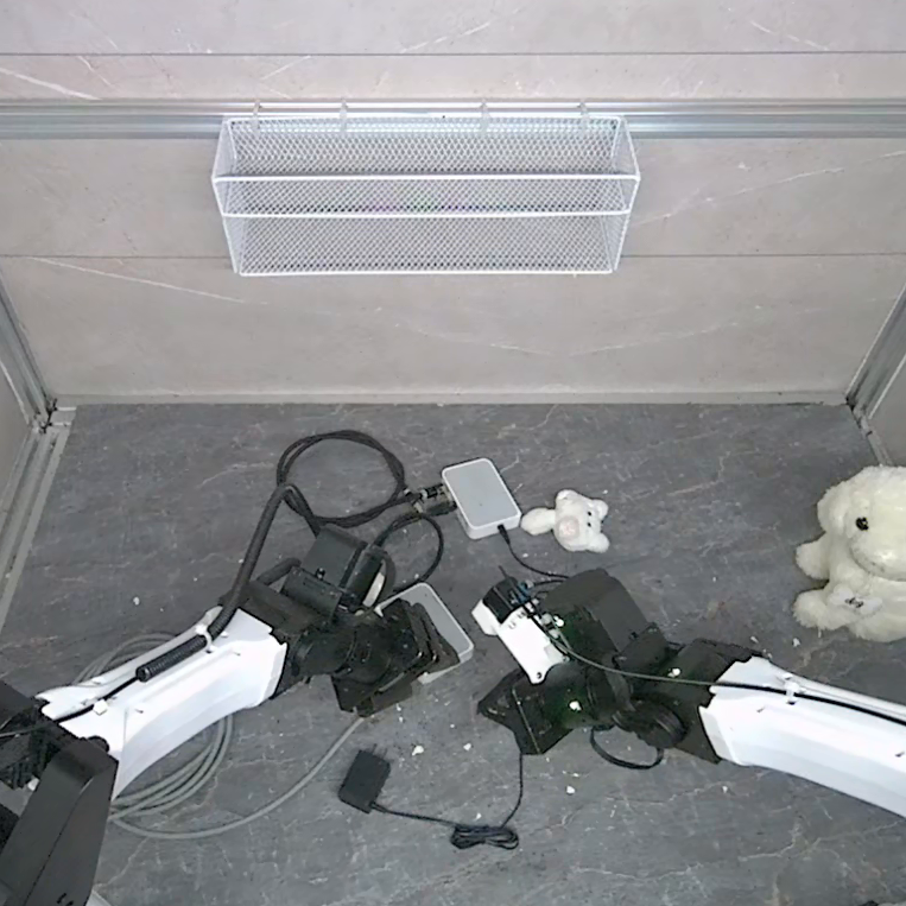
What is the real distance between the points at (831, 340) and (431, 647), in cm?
78.3
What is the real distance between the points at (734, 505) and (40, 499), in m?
0.91
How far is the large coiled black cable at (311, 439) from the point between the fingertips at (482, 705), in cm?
47.9
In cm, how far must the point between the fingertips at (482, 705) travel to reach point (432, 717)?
9.6
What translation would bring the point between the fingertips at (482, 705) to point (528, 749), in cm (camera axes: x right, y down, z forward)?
3.3, 1.2, -9.9
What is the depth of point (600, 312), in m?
1.16
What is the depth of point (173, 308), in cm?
115.2
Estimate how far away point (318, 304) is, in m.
1.16
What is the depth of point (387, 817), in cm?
86.2
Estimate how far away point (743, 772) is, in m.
0.89
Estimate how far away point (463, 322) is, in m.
1.18
